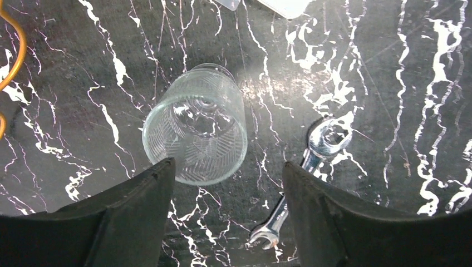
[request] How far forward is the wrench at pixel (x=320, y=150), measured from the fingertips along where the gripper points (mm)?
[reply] 84 mm.
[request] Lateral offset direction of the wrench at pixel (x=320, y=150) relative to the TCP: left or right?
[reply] Right.
